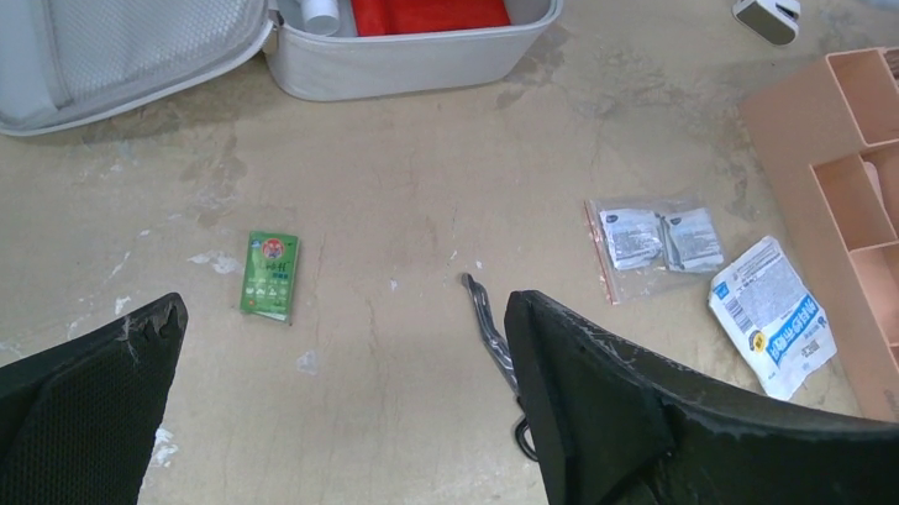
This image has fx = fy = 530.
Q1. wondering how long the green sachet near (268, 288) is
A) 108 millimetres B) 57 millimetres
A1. B

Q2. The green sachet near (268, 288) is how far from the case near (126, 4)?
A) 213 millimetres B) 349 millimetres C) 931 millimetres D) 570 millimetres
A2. A

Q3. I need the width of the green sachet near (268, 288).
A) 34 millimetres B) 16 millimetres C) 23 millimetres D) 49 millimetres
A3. A

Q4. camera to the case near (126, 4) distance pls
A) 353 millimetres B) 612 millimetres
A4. A

